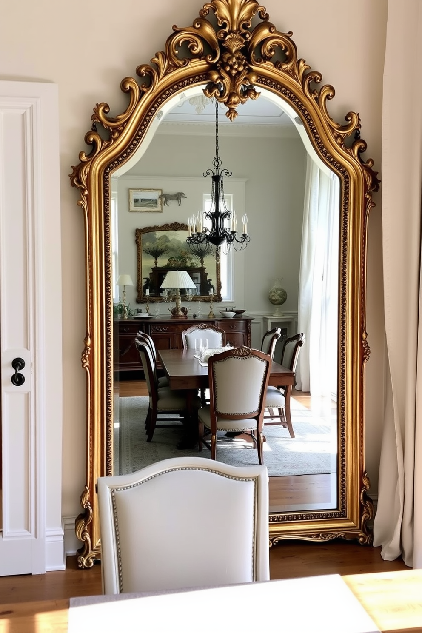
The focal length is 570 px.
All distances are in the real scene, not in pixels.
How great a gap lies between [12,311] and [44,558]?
1.12 meters

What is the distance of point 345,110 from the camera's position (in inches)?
110

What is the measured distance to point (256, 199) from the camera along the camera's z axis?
6328mm

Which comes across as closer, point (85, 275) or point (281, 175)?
point (85, 275)

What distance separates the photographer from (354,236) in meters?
2.78

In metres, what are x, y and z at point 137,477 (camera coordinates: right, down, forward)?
(-0.18, 0.40, 1.42)

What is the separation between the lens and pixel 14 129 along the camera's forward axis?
248cm

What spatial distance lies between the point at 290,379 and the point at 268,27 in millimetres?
2004

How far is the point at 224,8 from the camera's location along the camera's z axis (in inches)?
101

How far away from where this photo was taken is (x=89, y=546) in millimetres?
2594

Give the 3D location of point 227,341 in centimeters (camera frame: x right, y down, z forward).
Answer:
(16, 25, 560)

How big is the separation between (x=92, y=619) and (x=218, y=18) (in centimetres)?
245

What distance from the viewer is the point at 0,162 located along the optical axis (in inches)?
97.1

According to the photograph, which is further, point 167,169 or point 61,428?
point 167,169

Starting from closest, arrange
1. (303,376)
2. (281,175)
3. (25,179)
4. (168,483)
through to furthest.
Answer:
(168,483)
(25,179)
(303,376)
(281,175)

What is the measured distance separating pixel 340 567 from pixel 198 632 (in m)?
1.76

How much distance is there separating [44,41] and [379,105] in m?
1.61

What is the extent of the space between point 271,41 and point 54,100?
1.03 meters

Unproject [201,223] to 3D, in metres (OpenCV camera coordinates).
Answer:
(-0.09, -0.87, 5.27)

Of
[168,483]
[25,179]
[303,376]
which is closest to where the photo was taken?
[168,483]

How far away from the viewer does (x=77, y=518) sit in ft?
8.60

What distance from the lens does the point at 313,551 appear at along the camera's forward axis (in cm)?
276

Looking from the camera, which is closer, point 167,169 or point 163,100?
point 163,100
